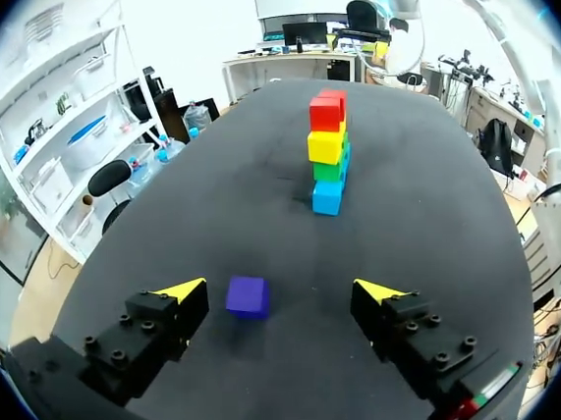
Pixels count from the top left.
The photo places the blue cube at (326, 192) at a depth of 225 millimeters.
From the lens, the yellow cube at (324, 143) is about 198 millimeters away.
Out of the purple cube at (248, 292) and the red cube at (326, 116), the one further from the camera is the red cube.
